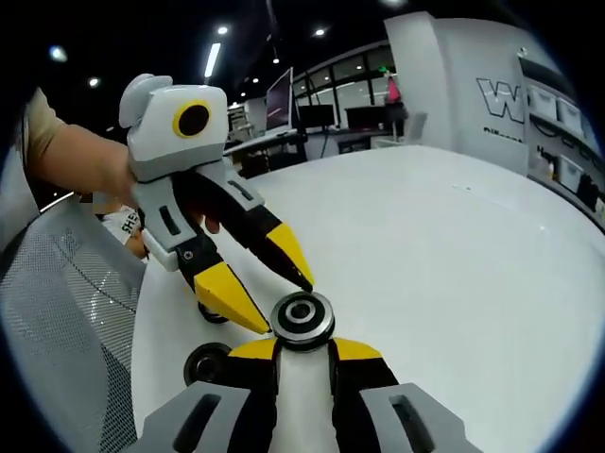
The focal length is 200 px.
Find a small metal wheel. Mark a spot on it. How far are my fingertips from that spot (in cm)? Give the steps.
Where the fingertips would meet: pixel (310, 331), depth ≈ 12.5 cm
Small metal wheel: pixel (303, 323), depth ≈ 11.7 cm
Forward = object depth - fingertip depth = 11.7 - 12.5 = -0.8 cm
Right of the fingertips ≈ -0.4 cm
Down from the fingertips ≈ -1.0 cm
Distance = √(forward² + right² + down²) = √((-0.8)² + (-0.4)² + (-1.0)²) = 1.3 cm
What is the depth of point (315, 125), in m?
2.145
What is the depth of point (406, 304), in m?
0.136
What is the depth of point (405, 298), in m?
0.141
